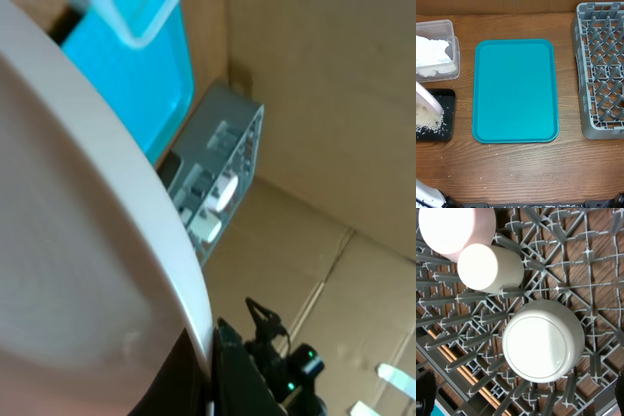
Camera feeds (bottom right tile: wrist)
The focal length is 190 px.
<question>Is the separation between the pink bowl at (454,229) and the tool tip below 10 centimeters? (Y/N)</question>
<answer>N</answer>
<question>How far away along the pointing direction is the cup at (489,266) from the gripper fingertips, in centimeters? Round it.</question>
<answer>The cup at (489,266): 16 centimeters.</answer>
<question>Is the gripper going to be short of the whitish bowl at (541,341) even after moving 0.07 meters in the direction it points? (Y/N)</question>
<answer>Y</answer>
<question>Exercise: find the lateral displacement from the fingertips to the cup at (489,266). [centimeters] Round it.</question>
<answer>4 centimeters to the left to line up with the cup at (489,266).</answer>
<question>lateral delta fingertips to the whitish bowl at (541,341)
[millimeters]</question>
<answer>Roughly 19 millimeters to the right for the whitish bowl at (541,341).</answer>
